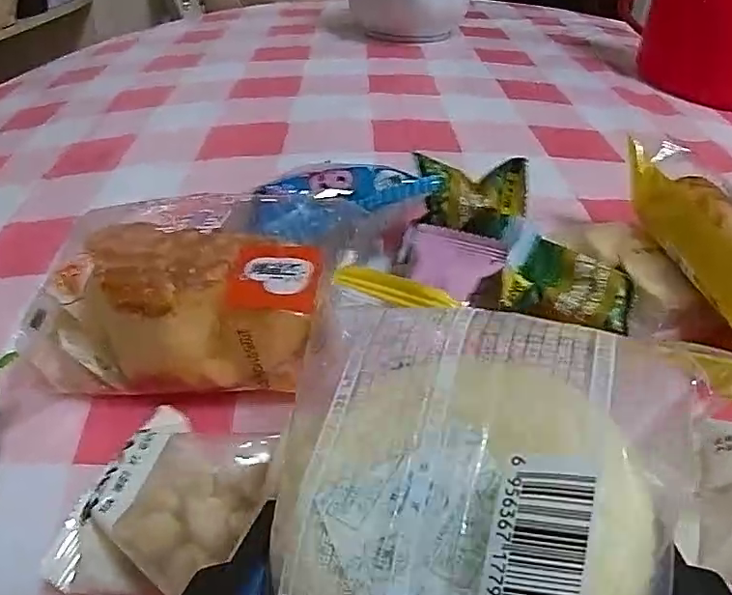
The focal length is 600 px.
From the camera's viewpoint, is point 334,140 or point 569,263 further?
point 334,140

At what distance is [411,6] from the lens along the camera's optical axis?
20.98 inches

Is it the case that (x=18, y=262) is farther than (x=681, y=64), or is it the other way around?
(x=681, y=64)

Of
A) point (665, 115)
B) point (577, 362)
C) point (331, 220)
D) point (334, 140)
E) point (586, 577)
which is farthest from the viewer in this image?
point (665, 115)

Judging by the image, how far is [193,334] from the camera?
17.5 centimetres

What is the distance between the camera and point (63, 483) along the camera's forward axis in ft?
0.550

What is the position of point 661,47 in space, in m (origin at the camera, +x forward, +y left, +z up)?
(0.485, -0.271, 0.247)

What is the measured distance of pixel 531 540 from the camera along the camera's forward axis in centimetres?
8.3

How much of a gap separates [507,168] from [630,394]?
0.551 ft

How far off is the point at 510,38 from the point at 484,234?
18.70 inches

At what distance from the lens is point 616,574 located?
0.079 m

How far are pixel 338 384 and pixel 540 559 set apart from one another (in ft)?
0.158

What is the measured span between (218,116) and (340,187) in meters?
0.226

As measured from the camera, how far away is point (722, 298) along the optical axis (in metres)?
0.192

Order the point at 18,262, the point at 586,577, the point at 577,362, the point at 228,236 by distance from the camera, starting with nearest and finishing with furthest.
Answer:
the point at 586,577 → the point at 577,362 → the point at 228,236 → the point at 18,262

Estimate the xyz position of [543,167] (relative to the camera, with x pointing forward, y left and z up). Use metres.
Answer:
(0.341, -0.104, 0.079)

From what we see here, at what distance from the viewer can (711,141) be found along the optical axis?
0.403 meters

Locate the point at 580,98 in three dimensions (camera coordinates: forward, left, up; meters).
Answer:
(0.454, -0.173, 0.170)

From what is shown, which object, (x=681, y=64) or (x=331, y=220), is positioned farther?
(x=681, y=64)

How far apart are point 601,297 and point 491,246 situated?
0.048 meters

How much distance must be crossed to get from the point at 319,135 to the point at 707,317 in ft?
0.848

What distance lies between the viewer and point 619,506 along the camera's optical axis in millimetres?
84

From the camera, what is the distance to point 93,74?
1.772ft
